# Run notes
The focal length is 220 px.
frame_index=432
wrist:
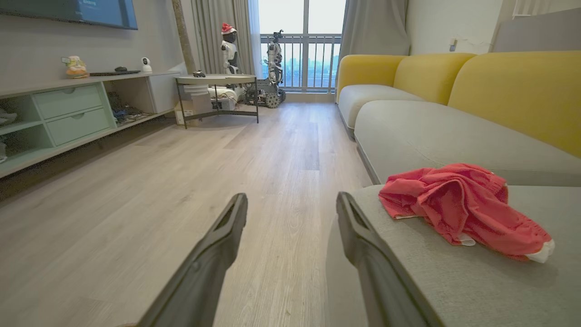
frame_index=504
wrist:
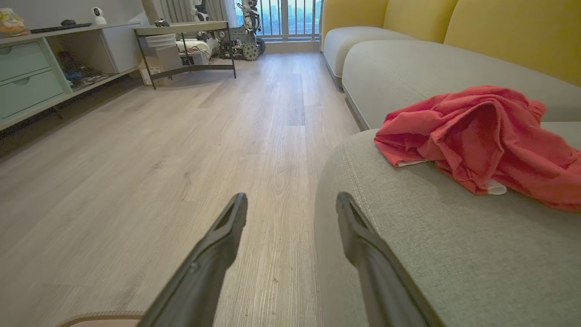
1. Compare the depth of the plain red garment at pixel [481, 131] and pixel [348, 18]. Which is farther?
pixel [348, 18]
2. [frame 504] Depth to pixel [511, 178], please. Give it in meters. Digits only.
0.21
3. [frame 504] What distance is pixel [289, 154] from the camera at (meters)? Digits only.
1.01
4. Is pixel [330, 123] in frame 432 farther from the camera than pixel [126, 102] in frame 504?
yes
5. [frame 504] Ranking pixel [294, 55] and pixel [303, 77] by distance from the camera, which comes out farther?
pixel [294, 55]
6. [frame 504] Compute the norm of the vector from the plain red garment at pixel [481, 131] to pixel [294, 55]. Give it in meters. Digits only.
3.22
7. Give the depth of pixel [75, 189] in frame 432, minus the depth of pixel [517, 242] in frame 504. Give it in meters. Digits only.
1.00
